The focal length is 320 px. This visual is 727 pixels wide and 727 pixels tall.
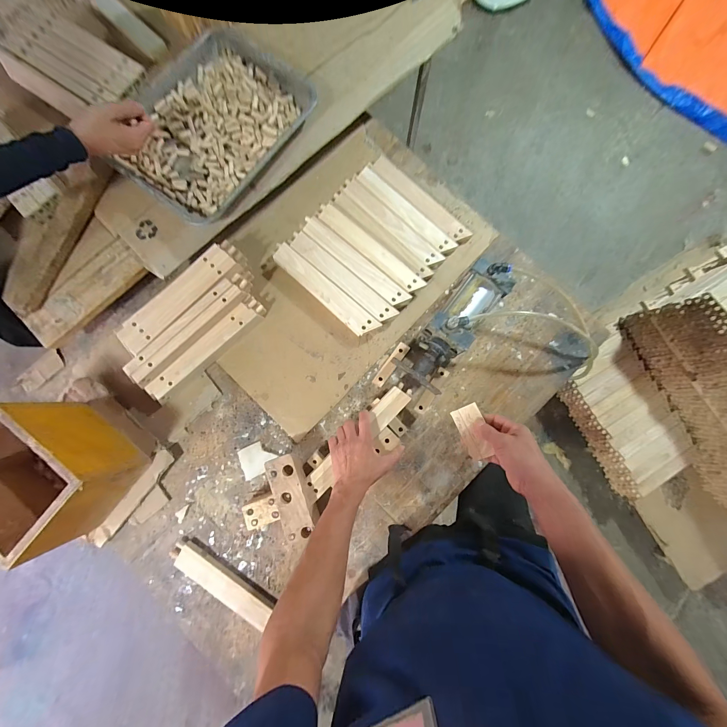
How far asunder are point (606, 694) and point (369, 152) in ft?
3.055

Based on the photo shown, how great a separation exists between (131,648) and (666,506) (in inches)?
82.58

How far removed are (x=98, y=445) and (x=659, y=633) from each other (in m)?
0.851

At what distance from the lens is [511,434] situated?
1.561 ft

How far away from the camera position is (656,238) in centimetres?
143.2

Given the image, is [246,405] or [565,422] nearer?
[246,405]

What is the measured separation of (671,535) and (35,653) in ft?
7.919

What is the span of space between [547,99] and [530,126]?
0.161 metres

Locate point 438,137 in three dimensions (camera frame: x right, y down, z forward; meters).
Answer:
(0.360, -1.084, 1.523)

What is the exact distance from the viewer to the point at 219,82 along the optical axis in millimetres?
677

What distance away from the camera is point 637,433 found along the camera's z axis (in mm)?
1147

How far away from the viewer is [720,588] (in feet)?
3.955

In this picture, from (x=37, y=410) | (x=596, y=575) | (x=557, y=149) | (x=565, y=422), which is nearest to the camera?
(x=596, y=575)

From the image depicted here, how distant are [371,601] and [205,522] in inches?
15.16

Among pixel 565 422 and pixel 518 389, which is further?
pixel 565 422

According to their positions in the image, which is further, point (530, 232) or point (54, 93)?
point (530, 232)

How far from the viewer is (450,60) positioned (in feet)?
5.062

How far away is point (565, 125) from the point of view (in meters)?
1.479

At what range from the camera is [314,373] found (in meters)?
0.707

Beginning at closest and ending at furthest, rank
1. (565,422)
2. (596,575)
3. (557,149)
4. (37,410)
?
(596,575)
(37,410)
(565,422)
(557,149)

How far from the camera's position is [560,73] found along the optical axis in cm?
148.1

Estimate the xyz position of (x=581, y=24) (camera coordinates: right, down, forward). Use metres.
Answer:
(1.038, -1.611, 1.506)

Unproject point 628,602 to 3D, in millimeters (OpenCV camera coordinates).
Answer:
(281, 254, 336)
